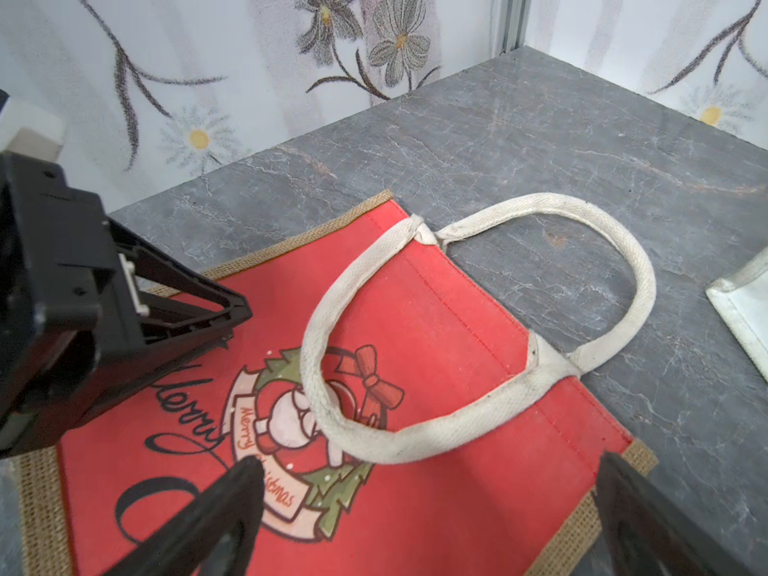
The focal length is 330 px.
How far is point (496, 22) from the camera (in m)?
0.525
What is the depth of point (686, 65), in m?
0.395
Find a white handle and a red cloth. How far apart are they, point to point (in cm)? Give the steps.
White handle: pixel (438, 435), depth ≈ 18.8 cm
Red cloth: pixel (445, 523), depth ≈ 17.3 cm
Gap across the image ≈ 3.7 cm
Depth gap = 18.8 - 17.3 = 1.5 cm
Straight-line distance = √(gap across the image² + depth gap²) = √(3.7² + 1.5²) = 4.0 cm
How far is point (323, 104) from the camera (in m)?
0.455
